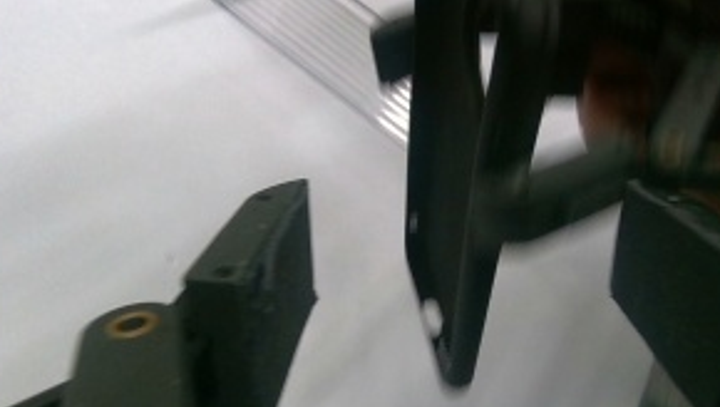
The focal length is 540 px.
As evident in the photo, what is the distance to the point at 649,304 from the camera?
3.56 inches

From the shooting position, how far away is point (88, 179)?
291mm

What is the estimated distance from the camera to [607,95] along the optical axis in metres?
0.199

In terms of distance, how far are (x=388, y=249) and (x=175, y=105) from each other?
156 millimetres

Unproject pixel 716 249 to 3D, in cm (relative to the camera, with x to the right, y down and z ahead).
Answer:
(5.2, 0.7, 7.4)

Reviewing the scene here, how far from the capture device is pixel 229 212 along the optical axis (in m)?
0.303

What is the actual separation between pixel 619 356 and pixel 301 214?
29.5 centimetres

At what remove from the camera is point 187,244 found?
28.4 cm

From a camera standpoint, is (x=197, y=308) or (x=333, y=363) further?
(x=333, y=363)

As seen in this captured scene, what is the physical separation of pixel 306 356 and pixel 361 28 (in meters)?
0.280

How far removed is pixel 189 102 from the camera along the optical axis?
0.343 m

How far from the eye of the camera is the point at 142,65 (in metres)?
0.350

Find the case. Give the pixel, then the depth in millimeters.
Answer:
(448, 165), 182 millimeters

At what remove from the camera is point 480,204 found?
5.08 inches

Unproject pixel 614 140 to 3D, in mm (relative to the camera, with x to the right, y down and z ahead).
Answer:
(64, -16, 129)

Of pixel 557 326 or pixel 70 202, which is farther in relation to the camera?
pixel 557 326

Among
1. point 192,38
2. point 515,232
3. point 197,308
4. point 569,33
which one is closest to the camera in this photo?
point 197,308

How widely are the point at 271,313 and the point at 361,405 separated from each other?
7.60 inches

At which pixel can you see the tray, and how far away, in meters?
[309, 18], 0.429 meters
